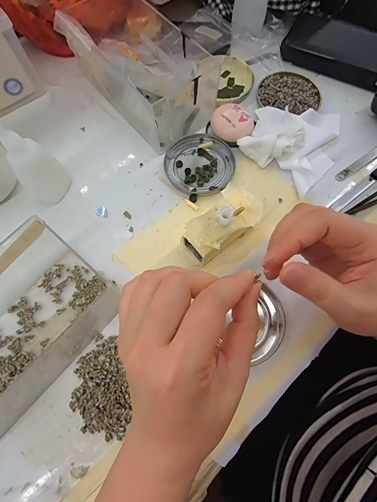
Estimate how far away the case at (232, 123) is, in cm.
30.4
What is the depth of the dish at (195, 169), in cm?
29.8
